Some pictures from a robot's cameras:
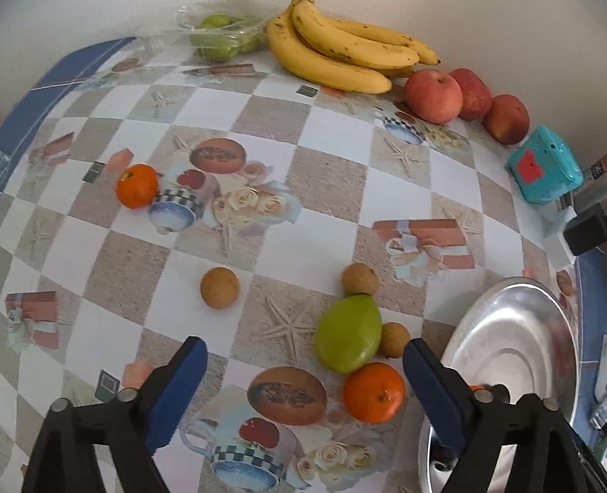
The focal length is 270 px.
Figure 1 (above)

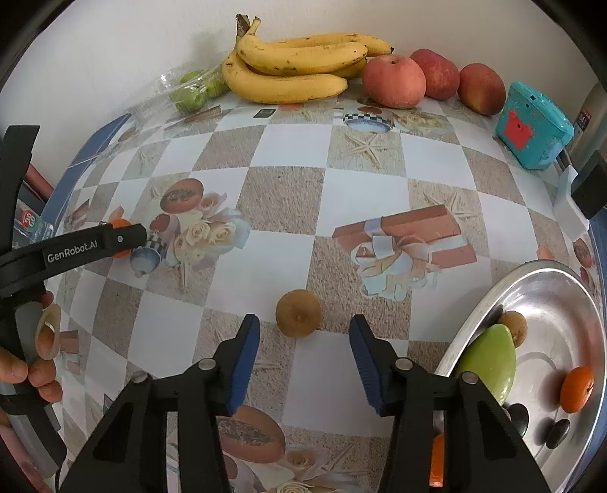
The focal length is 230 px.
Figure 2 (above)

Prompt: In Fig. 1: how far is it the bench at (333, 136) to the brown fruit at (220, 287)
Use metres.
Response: 0.176 m

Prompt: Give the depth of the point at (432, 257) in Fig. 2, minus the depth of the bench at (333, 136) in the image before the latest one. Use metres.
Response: -0.104 m

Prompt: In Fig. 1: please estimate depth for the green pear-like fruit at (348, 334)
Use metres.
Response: 0.146 m

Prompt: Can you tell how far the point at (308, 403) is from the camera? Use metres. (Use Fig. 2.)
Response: 0.118 m

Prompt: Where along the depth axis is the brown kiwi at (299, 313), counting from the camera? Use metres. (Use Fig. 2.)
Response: 0.119 m

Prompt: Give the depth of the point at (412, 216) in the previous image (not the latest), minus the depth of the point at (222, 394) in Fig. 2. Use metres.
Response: 0.158 m

